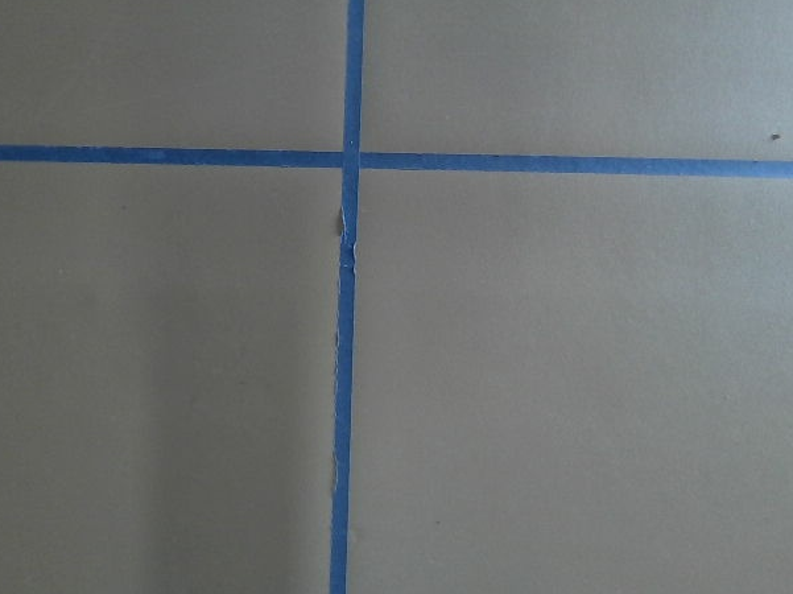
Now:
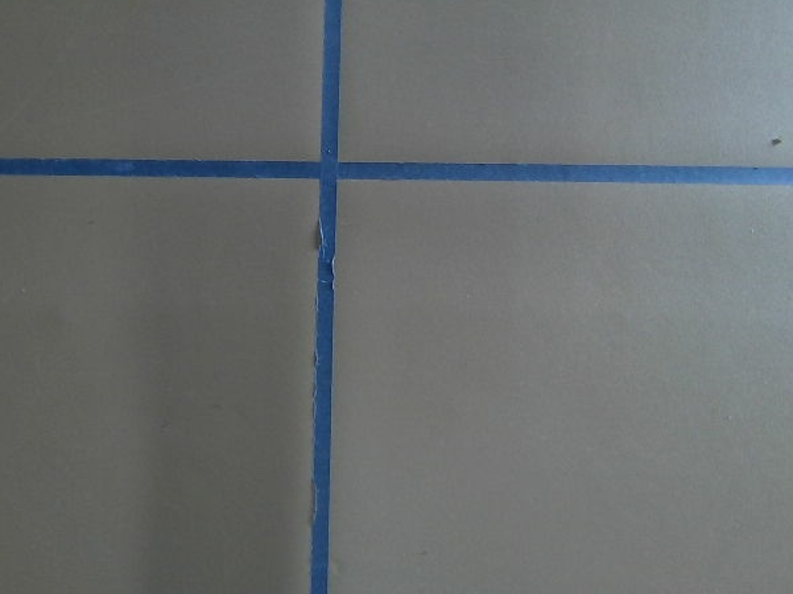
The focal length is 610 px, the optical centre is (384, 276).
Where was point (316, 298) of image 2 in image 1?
[337, 282]
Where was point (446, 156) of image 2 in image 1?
[463, 147]
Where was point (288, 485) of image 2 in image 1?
[310, 457]
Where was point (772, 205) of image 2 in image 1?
[771, 197]
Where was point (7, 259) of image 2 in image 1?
[44, 242]
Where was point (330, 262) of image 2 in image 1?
[352, 247]
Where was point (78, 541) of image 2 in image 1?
[111, 509]
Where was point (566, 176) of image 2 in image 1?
[576, 167]
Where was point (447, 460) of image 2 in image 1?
[461, 435]
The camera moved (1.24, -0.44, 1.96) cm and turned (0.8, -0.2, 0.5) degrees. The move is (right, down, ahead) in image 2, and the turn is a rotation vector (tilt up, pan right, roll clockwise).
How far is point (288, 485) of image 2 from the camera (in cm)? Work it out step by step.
In image 1: (310, 457)
Lens distortion: small
Corrected for the turn = (310, 457) rotated by (-0.8, 0.2, -0.5) degrees = (313, 467)
Parallax in x = 313 − 288 = 25 px
Pixels from centre = 313 − 384 = -71 px
Depth = (focal length × move right − pixels from centre × move ahead) / parallax = (610 × 1.24 − (-71) × 1.96) / 25 = (756.4 − (-139.16)) / 25 = 895.56 / 25 = 35.8 cm
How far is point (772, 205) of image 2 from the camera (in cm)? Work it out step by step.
In image 1: (771, 197)
Lens distortion: small
Corrected for the turn = (771, 197) rotated by (-0.8, 0.2, -0.5) degrees = (773, 202)
Parallax in y = 202 − 205 = -3 px, too small to triangulate
Depth by eye ≈ 35.2 cm
